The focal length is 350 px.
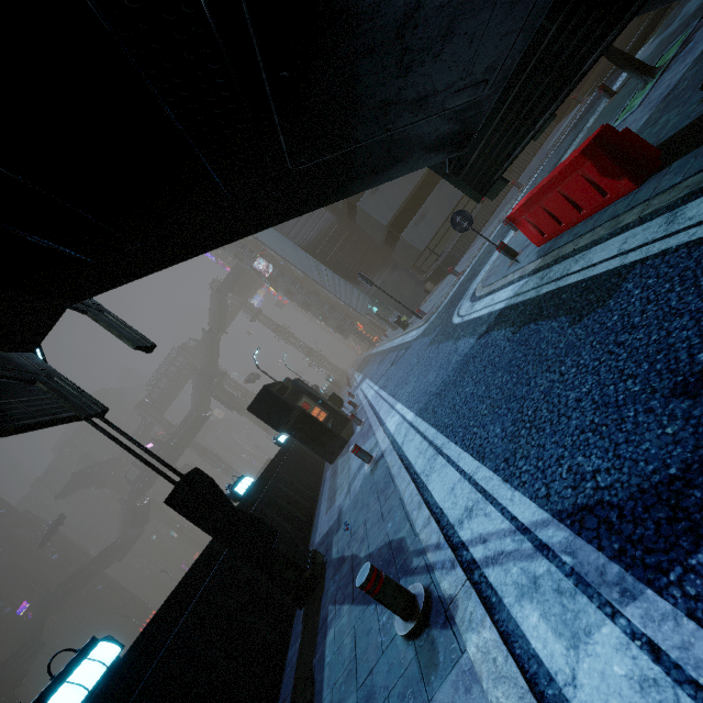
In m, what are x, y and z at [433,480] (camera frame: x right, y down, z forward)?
(1.12, 1.77, 4.81)

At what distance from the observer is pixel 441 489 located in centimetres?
444

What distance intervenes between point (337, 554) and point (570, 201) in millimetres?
7282

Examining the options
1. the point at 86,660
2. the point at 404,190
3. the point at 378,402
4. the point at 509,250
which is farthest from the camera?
the point at 404,190

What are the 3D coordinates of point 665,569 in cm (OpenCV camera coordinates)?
(157, 109, 176)

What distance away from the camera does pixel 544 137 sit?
1992 centimetres

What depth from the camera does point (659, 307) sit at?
302 centimetres

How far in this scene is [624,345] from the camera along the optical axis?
310 centimetres

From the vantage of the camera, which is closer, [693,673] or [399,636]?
[693,673]

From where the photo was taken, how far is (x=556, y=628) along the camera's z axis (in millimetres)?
2053

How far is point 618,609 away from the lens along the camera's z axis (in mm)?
1831

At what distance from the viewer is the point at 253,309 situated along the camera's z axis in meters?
77.0

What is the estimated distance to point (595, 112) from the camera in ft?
38.9

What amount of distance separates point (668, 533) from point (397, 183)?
20687 mm

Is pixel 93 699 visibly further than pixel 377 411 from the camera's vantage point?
No

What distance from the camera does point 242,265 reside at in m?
57.8

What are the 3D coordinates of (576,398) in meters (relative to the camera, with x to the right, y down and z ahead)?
(2.06, 0.43, 3.22)

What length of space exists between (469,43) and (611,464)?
352 cm

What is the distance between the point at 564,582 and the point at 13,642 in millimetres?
68069

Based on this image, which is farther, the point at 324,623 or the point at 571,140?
the point at 571,140

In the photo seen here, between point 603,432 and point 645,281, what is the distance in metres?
1.76

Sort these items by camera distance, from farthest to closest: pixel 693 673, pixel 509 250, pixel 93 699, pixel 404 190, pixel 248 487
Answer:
1. pixel 404 190
2. pixel 248 487
3. pixel 509 250
4. pixel 93 699
5. pixel 693 673

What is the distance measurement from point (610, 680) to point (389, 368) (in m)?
15.4
